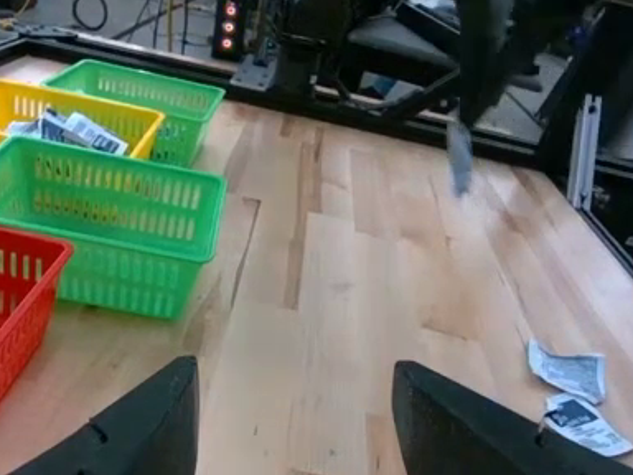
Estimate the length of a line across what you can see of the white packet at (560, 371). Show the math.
Real size ≈ 5.4 cm
Endpoints: (530, 365), (604, 381)
Apparent size = √((604 − 530)² + (381 − 365)²) = 76 px
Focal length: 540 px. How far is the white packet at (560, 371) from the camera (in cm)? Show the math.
Depth = focal length × real size / apparent size = 540 × 5.4 / 76 = 38.4 cm
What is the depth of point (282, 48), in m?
0.699
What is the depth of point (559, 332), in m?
0.416
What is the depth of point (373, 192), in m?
0.566
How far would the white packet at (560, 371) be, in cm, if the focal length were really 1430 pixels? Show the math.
Depth = focal length × real size / apparent size = 1430 × 5.4 / 76 = 101.6 cm
